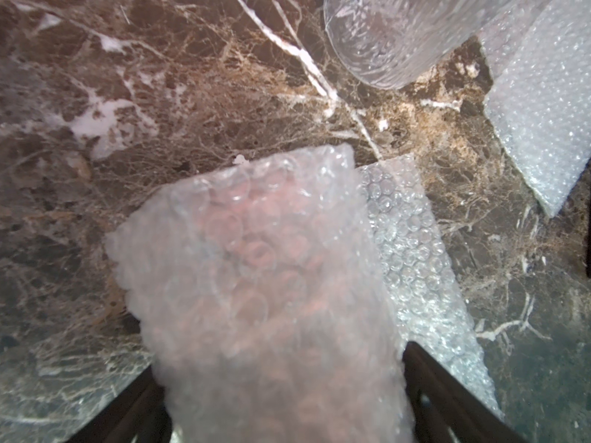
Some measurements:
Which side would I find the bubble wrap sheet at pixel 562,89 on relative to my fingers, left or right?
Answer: right
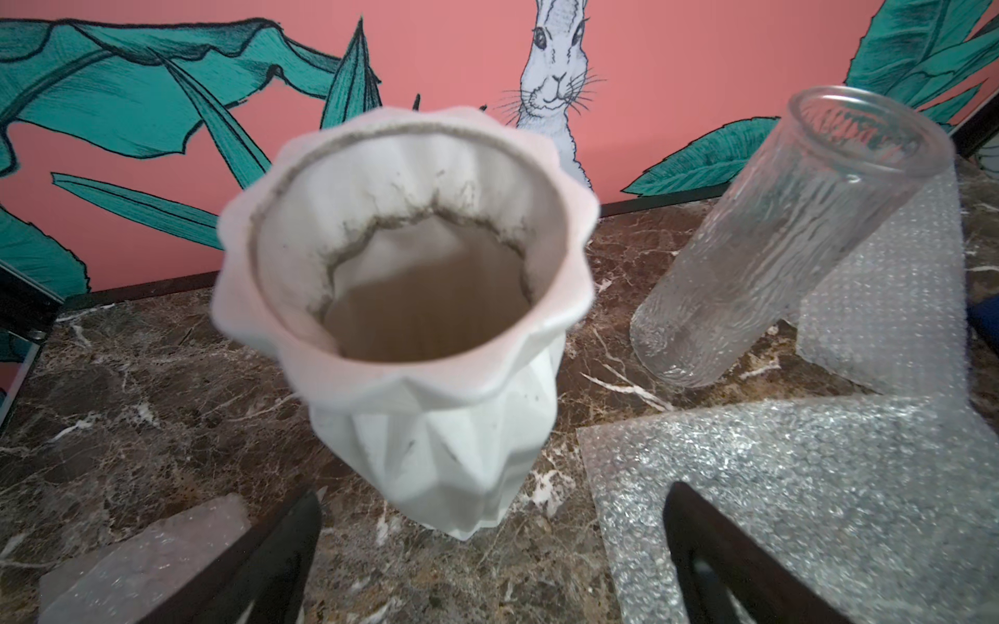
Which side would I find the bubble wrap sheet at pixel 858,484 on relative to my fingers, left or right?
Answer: right
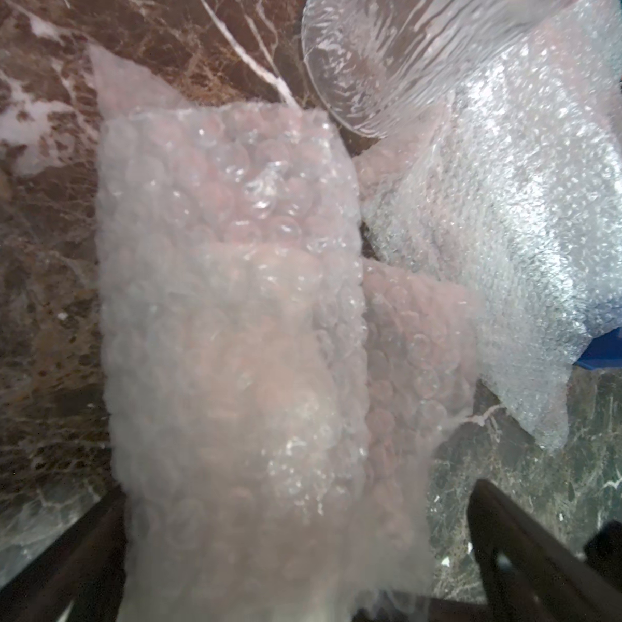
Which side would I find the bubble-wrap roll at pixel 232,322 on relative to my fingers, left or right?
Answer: left
